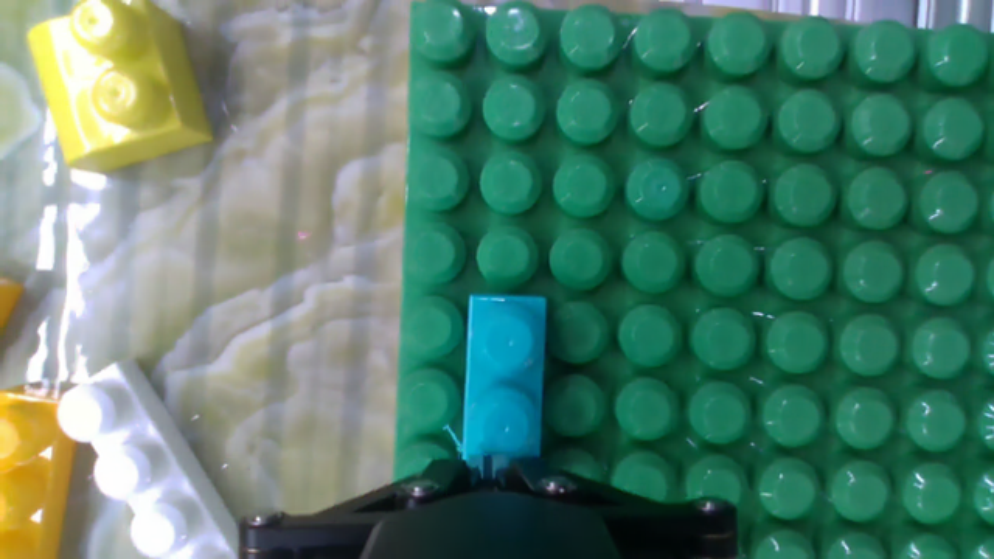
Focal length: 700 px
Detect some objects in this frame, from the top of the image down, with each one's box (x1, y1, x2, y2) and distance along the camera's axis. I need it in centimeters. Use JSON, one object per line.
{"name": "yellow toy brick", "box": [28, 0, 213, 172], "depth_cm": 29.8}
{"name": "green studded baseplate", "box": [396, 2, 994, 559], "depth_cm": 30.8}
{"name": "yellow toy brick", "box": [0, 278, 23, 329], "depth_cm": 34.5}
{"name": "white toy brick", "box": [57, 362, 238, 559], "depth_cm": 32.3}
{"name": "yellow toy brick", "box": [0, 387, 75, 559], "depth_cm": 33.0}

